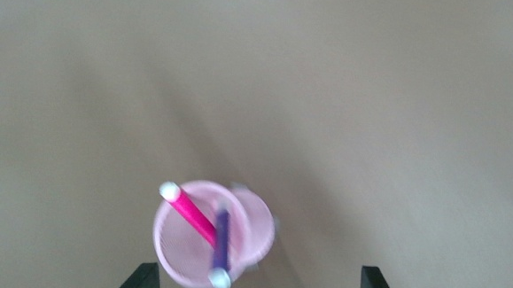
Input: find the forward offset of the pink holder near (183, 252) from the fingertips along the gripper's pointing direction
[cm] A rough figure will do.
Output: About 14 cm along the axis.
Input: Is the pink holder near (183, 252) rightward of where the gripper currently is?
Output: No
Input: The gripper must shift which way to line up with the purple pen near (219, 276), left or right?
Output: My answer: left.
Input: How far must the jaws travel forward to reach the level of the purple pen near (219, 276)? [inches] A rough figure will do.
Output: Around 4 in to go.
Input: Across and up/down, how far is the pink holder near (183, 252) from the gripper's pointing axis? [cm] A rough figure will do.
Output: Move 8 cm left and 5 cm down.
